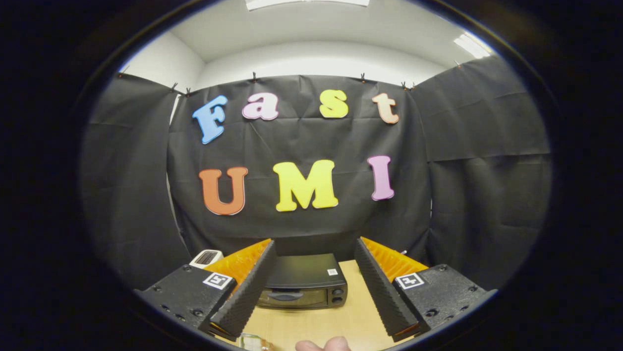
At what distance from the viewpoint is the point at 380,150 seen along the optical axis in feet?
3.032

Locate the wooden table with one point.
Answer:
(347, 315)

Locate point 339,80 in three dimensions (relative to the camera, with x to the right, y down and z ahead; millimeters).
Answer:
(191, -791, 943)

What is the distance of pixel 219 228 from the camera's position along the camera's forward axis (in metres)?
0.776

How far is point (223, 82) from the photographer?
0.887 metres

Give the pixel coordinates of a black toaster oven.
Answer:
(304, 284)

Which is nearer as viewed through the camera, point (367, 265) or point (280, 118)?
point (367, 265)

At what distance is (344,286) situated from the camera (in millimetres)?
360

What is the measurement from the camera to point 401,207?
908mm

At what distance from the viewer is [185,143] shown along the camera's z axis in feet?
2.612

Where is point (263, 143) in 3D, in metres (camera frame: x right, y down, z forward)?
(-0.276, -0.214, 0.880)

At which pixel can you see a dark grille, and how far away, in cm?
(206,257), 52.4 cm

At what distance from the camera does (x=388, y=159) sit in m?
0.918

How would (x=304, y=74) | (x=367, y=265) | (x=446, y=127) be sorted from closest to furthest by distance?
(x=367, y=265)
(x=446, y=127)
(x=304, y=74)

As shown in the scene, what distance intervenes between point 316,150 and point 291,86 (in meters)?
0.556

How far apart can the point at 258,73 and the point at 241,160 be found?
78.3 centimetres

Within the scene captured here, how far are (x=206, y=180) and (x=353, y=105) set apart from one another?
107.1 cm

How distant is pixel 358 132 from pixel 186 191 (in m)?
1.161

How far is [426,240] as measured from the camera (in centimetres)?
87.5

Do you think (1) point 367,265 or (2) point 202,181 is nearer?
(1) point 367,265
